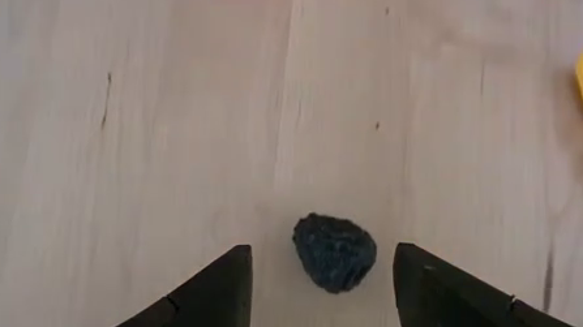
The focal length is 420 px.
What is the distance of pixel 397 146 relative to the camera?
0.525 feet

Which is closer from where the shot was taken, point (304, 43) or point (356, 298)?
point (356, 298)

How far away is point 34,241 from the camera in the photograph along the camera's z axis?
0.481ft

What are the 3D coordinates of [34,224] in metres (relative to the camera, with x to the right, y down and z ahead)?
(-0.094, 0.022, 0.148)

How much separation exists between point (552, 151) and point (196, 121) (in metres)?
0.134

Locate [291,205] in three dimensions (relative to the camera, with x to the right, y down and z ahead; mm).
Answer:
(0, 15, 153)

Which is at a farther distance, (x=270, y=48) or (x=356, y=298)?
(x=270, y=48)

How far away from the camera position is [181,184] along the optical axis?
0.504 ft

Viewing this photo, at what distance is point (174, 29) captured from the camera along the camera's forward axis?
0.169 meters

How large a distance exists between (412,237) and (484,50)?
0.080 meters

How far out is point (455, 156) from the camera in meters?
0.160

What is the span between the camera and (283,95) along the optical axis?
0.537 ft

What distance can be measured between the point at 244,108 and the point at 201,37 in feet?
0.113

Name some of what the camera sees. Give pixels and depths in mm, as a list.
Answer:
- small dark bumpy toy berry (334, 253): 132 mm

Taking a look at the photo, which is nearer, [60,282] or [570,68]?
[60,282]

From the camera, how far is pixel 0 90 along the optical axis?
16.0 cm

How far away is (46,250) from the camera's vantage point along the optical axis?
0.146 metres

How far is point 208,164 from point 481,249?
0.104 metres
